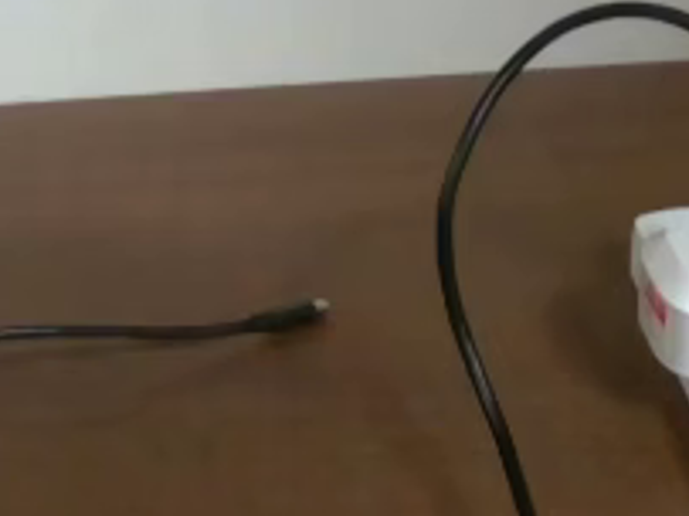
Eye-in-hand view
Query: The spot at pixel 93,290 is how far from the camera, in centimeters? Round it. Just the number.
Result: 46
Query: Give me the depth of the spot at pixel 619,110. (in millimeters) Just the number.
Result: 586
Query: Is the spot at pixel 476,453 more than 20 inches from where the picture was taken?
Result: No.
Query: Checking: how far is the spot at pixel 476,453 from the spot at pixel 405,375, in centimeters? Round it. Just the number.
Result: 5
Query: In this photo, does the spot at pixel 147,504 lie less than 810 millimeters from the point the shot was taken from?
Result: Yes.
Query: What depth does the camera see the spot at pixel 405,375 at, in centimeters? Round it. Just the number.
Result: 41
